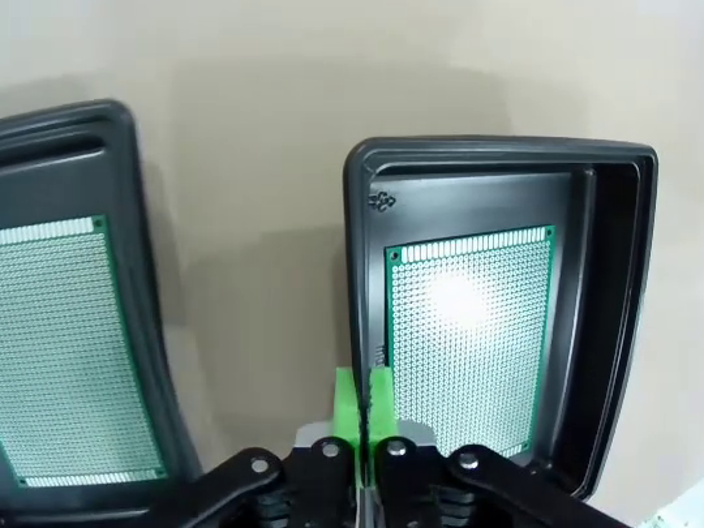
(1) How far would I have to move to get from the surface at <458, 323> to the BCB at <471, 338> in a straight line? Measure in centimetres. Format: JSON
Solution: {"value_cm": 1.0}
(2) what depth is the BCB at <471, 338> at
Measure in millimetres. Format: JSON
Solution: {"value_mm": 182}
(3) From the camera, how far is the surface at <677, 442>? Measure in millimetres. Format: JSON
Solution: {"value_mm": 351}
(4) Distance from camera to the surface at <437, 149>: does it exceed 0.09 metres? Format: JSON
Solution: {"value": true}
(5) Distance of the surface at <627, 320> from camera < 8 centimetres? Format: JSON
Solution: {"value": false}
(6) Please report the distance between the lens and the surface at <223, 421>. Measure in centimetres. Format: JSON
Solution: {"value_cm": 19.4}
